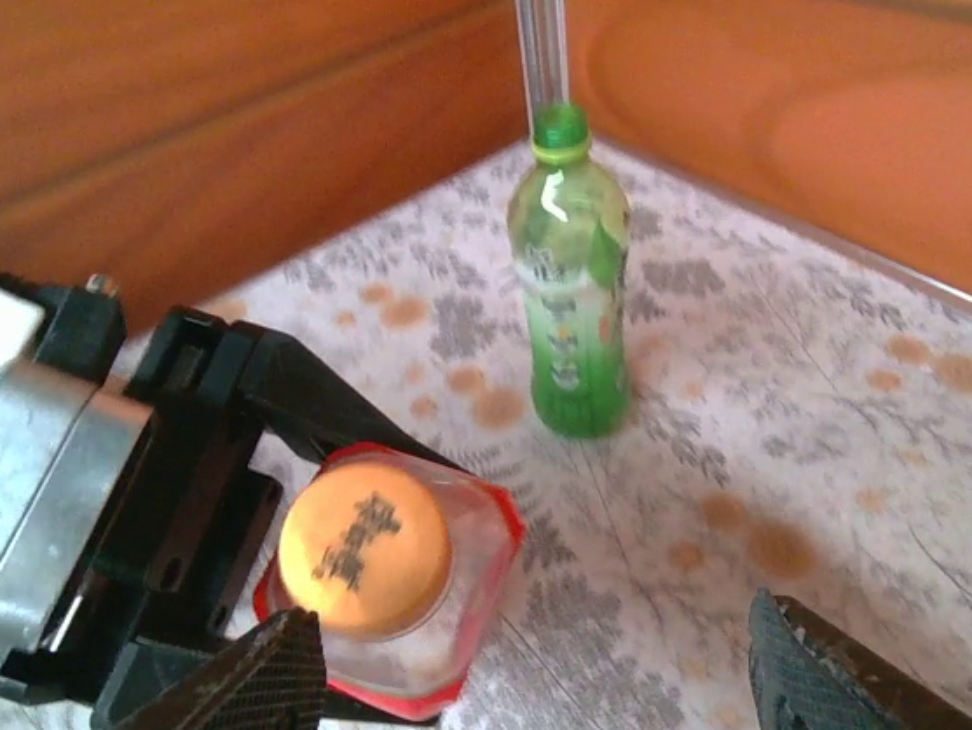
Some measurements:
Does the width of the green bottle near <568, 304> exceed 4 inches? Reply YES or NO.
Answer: NO
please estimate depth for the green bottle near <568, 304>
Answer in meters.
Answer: ~0.378 meters
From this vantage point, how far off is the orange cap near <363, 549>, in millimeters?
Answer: ~114 millimeters
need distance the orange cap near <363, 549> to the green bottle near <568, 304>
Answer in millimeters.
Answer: ~281 millimeters
